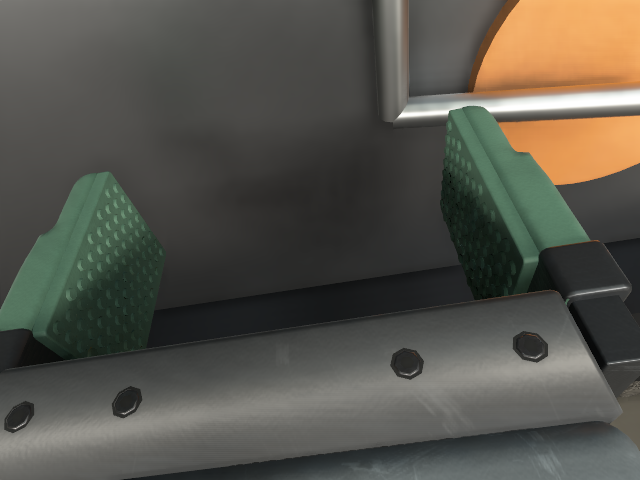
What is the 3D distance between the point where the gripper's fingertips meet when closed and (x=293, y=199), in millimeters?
45

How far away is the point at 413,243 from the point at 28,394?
16.5 centimetres

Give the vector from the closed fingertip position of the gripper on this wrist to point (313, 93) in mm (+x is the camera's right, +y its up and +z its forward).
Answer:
(8, 33, 10)

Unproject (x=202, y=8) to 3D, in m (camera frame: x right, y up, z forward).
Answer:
(-0.033, 0.065, 0.118)

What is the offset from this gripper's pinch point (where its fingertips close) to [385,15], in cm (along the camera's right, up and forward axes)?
(2.7, 4.5, -1.6)

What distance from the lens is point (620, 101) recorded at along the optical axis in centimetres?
12.4

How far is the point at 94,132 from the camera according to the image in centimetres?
14.5

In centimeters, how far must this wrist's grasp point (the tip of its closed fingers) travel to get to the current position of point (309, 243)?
6.9

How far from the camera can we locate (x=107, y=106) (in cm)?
13.8

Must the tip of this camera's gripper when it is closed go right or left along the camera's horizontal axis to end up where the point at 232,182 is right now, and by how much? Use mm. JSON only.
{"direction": "left", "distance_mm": 25}

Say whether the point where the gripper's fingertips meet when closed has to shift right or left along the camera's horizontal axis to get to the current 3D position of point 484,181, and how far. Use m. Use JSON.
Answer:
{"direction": "right", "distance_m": 0.046}

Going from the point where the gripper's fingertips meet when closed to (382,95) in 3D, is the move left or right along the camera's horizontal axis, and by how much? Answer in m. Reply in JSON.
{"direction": "right", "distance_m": 0.029}

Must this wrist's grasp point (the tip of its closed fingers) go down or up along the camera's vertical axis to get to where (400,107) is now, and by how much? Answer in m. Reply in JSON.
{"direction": "up", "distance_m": 0.027}

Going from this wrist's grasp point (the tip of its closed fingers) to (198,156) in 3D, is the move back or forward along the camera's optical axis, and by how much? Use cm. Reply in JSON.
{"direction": "forward", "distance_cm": 2.6}

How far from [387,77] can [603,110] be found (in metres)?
0.07

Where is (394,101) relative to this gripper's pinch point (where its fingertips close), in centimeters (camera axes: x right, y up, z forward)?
(3.3, 2.8, 0.3)

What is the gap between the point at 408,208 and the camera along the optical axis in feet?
0.60

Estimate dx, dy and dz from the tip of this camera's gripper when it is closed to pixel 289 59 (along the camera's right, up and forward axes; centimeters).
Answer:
(0.0, 4.1, 0.1)

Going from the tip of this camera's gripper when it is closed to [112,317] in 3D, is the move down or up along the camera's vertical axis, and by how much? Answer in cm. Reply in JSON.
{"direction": "down", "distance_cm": 3.5}
